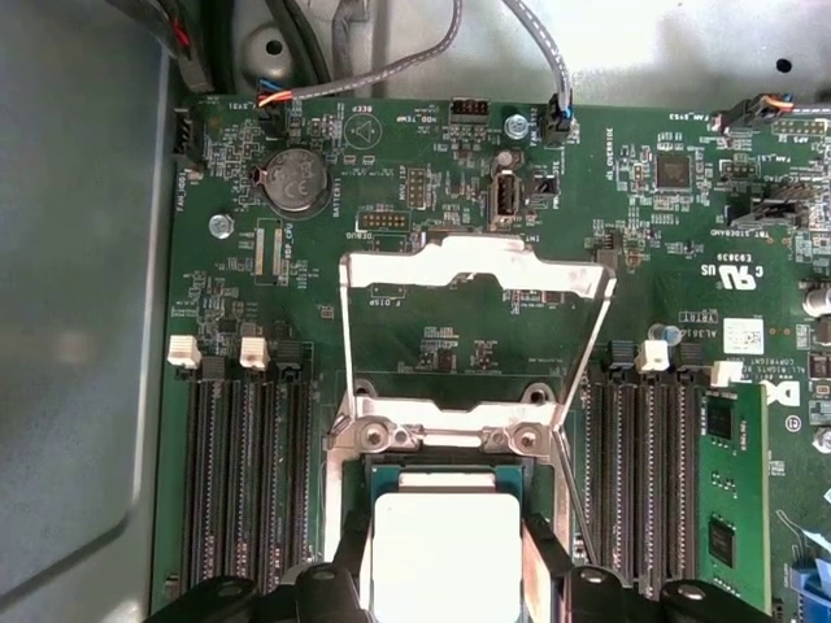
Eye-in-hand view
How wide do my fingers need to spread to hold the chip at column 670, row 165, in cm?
Close to 1.1 cm.
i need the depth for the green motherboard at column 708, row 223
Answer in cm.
Around 16.7 cm.
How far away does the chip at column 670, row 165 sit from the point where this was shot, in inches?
About 6.6 in.
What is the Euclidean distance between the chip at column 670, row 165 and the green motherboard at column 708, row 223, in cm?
They're about 2.3 cm apart.
